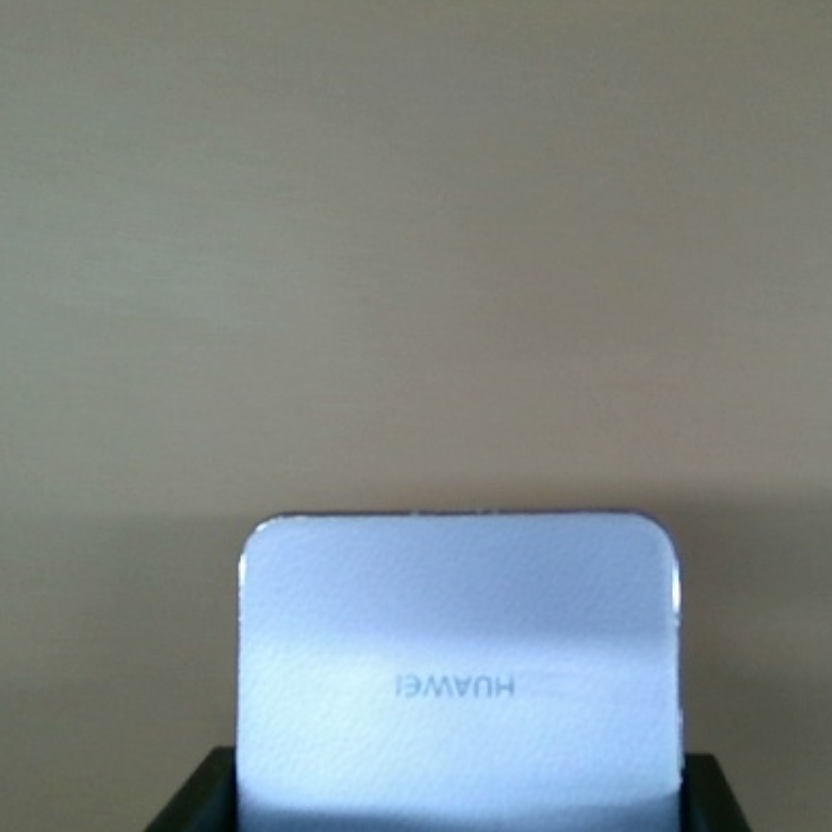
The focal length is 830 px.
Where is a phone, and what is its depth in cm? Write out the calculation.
Pixel: (462, 713)
Edge pixels: (237, 751), (681, 751)
Span in the image = 681 - 237 = 444 px
True span ≈ 7.4 cm
Depth = focal length · true span / span in the image = 830 · 7.4 / 444 = 13.8 cm
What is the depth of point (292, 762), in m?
0.14
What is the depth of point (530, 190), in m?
0.22
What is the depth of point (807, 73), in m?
0.23
